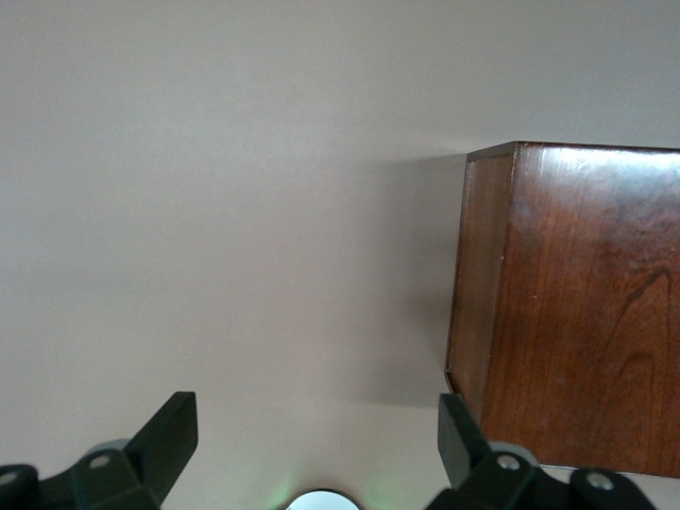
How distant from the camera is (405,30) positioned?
569 mm

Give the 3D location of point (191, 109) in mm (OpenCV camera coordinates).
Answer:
(-226, -223, 610)

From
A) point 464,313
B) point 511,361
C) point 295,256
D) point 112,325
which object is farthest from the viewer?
point 112,325

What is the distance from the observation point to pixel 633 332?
41.3 centimetres

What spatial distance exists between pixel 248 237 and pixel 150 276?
0.177 metres

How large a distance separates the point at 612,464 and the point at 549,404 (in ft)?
0.332

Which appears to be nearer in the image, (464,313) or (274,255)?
(464,313)

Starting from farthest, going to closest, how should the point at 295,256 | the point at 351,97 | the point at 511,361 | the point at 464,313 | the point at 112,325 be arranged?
1. the point at 112,325
2. the point at 295,256
3. the point at 351,97
4. the point at 464,313
5. the point at 511,361

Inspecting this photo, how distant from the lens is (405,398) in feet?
2.209

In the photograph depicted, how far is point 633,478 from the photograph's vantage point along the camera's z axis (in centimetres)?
66.8

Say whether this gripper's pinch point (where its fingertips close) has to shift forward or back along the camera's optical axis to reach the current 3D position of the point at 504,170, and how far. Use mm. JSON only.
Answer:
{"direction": "forward", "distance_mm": 256}

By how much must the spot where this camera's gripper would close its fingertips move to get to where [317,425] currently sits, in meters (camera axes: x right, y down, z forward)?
(-0.034, 0.218, 0.529)

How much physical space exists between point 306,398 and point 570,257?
464 mm

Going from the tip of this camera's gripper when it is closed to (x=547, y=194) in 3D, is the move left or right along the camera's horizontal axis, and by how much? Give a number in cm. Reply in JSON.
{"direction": "right", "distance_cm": 20.7}

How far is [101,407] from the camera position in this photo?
0.716 meters

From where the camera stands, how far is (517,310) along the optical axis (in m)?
0.418

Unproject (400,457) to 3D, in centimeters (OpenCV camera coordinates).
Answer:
(9.6, 33.5, 69.4)

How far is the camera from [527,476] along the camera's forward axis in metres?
0.102

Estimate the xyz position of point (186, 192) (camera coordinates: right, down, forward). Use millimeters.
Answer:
(-242, -103, 634)

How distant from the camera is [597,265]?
40.3 centimetres

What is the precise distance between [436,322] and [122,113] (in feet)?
1.892

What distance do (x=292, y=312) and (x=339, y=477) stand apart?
30.6 centimetres

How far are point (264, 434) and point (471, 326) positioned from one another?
0.413 metres

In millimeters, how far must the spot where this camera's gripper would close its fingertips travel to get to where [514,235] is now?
311

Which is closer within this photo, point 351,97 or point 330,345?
point 351,97

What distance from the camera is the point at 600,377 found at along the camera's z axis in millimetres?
425
